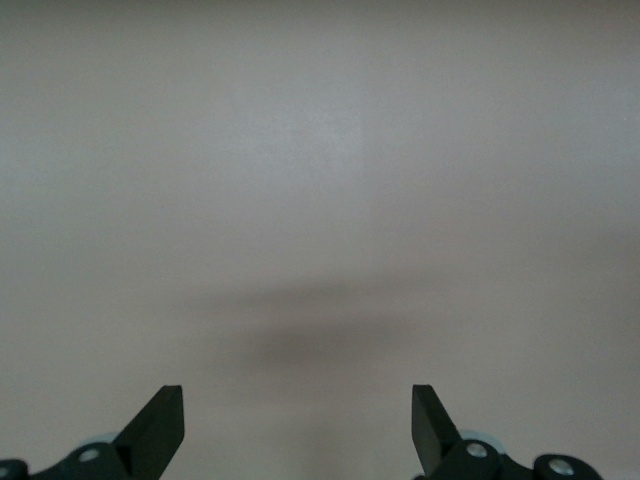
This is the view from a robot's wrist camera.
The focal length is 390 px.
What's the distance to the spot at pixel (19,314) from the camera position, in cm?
61.5 cm.
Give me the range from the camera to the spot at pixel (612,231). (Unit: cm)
61.9 cm.
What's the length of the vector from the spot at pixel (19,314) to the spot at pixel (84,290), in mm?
112 mm.
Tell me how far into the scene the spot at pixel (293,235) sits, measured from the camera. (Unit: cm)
61.0 cm.
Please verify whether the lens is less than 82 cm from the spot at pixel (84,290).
Yes.
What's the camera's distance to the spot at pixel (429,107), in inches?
23.3 in.
